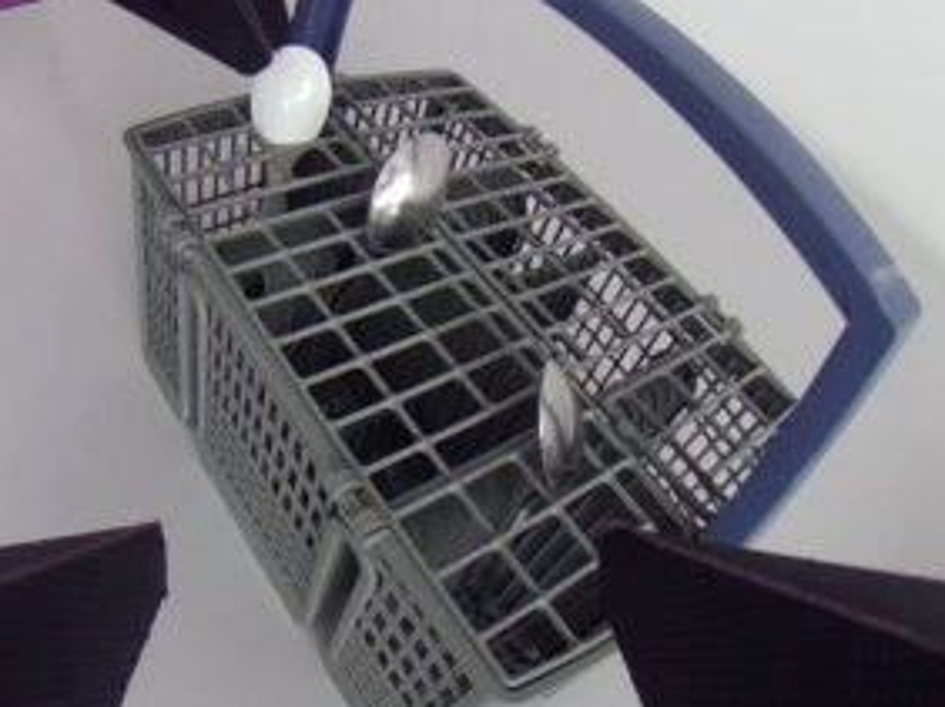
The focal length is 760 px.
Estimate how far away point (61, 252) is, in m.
0.361
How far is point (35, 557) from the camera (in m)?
0.071
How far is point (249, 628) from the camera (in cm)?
26.3
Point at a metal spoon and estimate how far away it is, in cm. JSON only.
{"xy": [417, 169], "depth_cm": 21.2}
